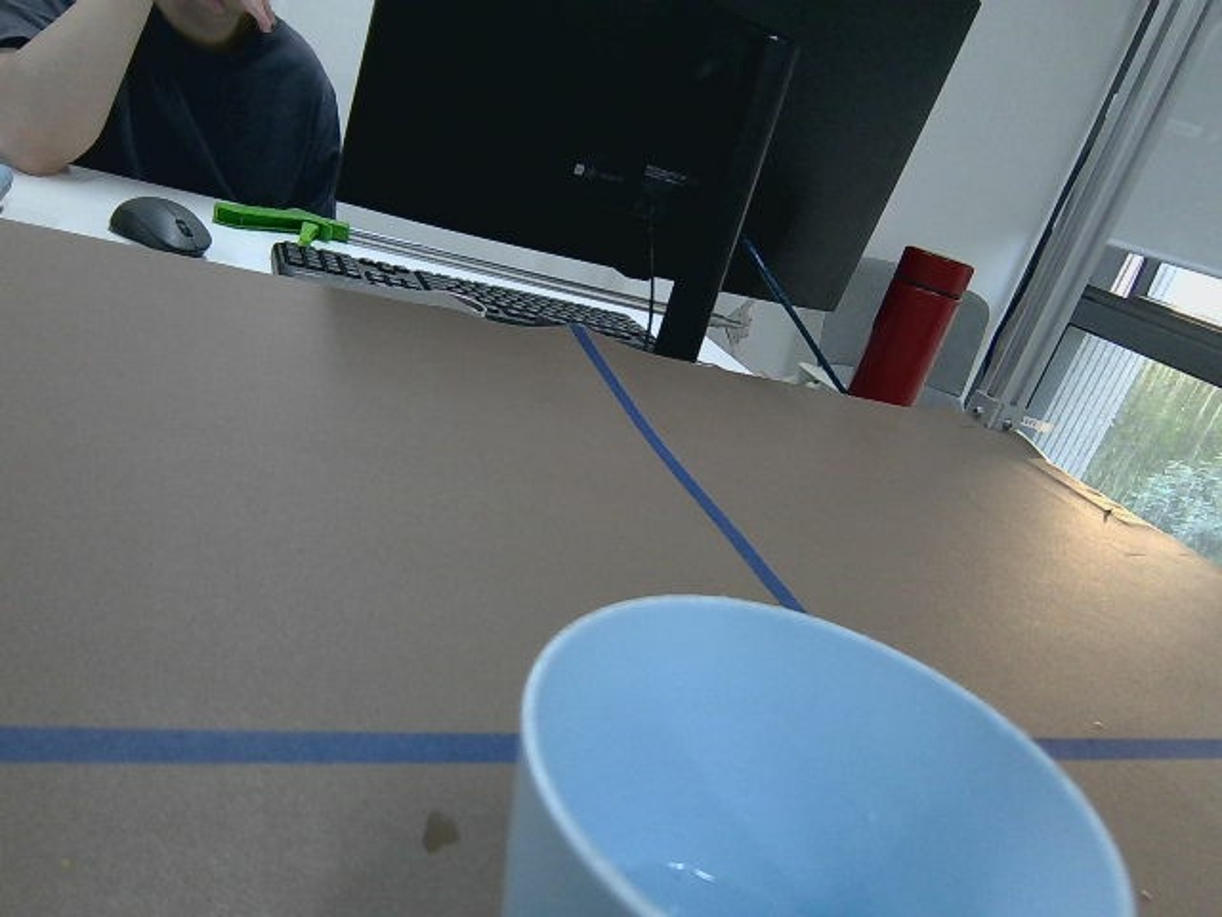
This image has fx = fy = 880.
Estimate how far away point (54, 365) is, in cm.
34.2
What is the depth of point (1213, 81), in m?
0.671
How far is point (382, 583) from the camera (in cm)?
27.4
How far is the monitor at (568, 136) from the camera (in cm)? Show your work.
Real span ≈ 29.2 cm
Edges: (362, 68), (749, 197)
Apparent span = √((749 − 362)² + (197 − 68)²) = 408 px
Depth = focal length × real span ÷ apparent span = 880 × 29.2 ÷ 408 = 63.0 cm
